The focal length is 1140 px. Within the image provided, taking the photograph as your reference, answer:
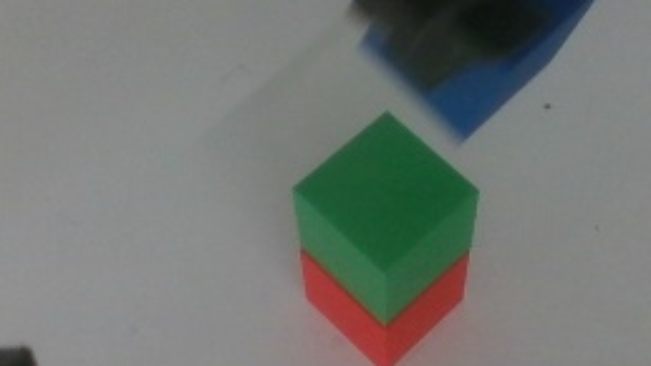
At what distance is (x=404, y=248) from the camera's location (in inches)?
15.79

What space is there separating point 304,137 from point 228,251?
7.1cm

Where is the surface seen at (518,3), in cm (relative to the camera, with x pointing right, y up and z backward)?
(5.1, 4.7, -29.7)

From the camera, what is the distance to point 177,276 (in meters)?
0.534

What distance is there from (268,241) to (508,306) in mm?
116

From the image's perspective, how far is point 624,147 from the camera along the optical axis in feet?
1.804

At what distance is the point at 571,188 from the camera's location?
21.27 inches

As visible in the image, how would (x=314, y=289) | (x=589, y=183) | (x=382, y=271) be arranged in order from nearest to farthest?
(x=382, y=271) → (x=314, y=289) → (x=589, y=183)

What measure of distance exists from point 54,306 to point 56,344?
0.019 metres

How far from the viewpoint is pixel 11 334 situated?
52.7 centimetres

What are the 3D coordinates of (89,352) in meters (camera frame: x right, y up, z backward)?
(-0.105, -0.075, -0.519)

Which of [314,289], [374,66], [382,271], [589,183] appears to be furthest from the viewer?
[374,66]

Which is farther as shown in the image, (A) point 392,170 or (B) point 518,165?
(B) point 518,165

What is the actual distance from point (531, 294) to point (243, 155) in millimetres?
156

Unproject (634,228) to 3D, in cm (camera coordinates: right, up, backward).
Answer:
(14.4, -2.1, -52.8)

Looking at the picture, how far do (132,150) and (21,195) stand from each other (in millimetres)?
57

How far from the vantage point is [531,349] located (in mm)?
503

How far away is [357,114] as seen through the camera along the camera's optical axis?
0.572 metres

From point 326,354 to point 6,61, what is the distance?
0.237m

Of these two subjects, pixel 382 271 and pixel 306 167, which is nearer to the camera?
pixel 382 271

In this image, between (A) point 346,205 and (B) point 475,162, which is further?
(B) point 475,162

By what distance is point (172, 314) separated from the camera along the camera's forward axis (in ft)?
1.723

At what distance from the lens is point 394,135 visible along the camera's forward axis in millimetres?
417
